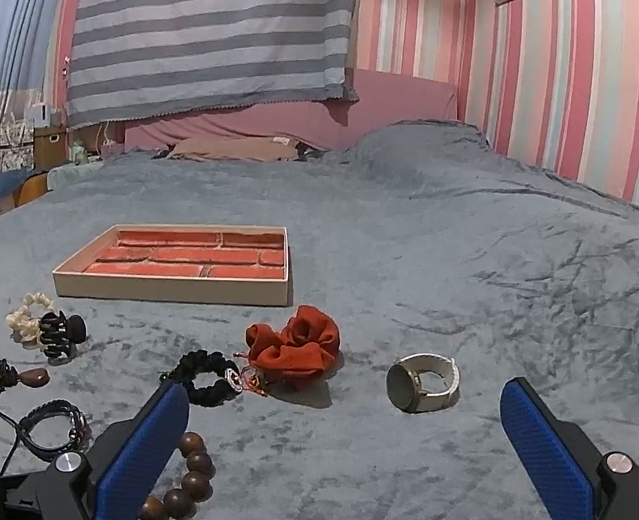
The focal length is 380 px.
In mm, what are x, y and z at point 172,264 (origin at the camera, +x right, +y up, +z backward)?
(-231, -6, -565)

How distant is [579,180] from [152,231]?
1.385 meters

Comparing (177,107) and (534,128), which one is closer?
(534,128)

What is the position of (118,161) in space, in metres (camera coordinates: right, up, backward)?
(-0.971, 0.481, -1.604)

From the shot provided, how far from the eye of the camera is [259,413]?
0.299 meters

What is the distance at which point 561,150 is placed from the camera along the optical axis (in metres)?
1.250

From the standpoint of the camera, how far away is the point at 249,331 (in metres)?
0.333

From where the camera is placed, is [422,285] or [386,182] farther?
[386,182]

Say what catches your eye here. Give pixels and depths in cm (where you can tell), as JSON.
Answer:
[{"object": "grey blanket", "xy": [556, 285], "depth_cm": 46.9}, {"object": "pale watch", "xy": [421, 382]}, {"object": "orange scrunchie", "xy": [295, 347], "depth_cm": 34.2}]

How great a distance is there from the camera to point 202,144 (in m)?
1.859

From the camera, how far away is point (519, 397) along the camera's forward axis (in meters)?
0.097

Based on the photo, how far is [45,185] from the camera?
1781 mm

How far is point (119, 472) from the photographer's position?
66 millimetres

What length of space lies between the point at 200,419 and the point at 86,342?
0.562 ft

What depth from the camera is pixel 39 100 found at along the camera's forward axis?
191.8 centimetres

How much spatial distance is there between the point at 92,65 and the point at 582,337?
254.5 cm

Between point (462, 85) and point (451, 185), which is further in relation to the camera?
point (462, 85)

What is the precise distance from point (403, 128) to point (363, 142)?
230 mm
